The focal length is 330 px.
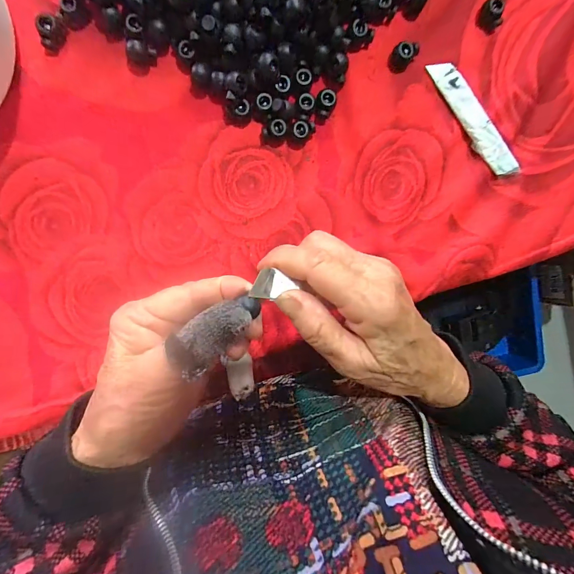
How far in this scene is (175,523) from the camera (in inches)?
7.03

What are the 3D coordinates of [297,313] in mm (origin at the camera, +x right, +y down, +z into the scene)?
(6, 14, 180)

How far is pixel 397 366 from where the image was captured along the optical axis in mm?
181

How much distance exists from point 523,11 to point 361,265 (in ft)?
0.823

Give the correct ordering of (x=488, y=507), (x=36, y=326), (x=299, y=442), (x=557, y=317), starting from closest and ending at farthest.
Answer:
(x=488, y=507), (x=299, y=442), (x=36, y=326), (x=557, y=317)

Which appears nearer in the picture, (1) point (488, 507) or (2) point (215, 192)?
(1) point (488, 507)

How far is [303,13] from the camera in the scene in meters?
0.217

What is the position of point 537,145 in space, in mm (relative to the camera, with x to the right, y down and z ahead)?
(203, -114, 268)

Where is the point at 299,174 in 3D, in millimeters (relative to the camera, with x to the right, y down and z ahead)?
(10, -89, 259)

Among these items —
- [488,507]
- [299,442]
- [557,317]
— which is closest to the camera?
[488,507]

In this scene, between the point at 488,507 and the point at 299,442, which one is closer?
the point at 488,507

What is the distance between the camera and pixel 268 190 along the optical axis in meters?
0.258

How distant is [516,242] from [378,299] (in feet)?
0.609

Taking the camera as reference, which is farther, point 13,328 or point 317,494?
point 13,328

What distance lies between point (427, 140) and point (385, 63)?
65mm

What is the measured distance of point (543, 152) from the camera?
0.876ft

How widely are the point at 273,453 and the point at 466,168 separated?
25.7cm

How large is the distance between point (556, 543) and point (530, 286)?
498 millimetres

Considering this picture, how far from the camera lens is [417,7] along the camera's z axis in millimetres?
244

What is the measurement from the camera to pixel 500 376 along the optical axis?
0.238m

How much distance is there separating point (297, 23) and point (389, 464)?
279 mm

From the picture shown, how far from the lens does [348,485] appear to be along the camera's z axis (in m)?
0.183

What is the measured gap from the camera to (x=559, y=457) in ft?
0.749
